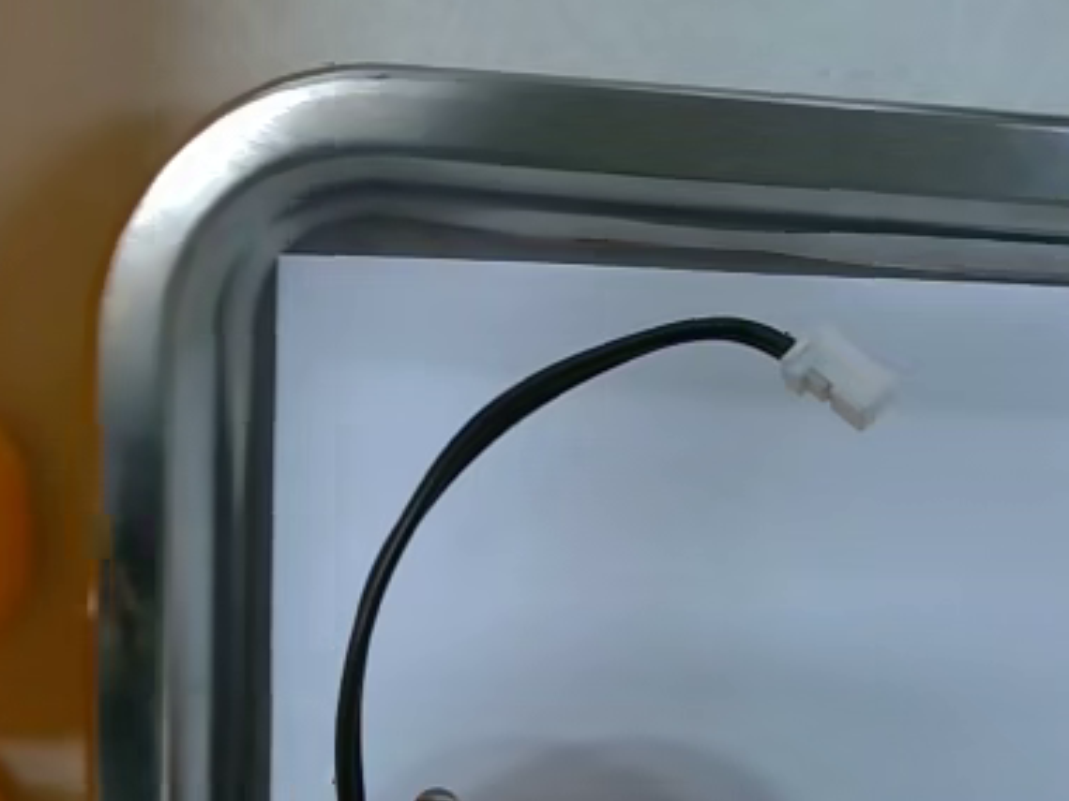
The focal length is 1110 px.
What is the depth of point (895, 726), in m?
0.205
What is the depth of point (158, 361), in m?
0.153
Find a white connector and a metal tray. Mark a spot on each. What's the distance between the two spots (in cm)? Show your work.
White connector: at (850, 383), depth ~ 19.0 cm
Metal tray: at (187, 333), depth ~ 15.6 cm
Offset across the image ~ 10.7 cm
Depth offset = 19.0 - 15.6 = 3.4 cm
Straight-line distance = sqrt(offset across the image**2 + depth offset**2) = sqrt(10.7**2 + 3.4**2) = 11.2 cm
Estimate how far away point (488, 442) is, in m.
0.187
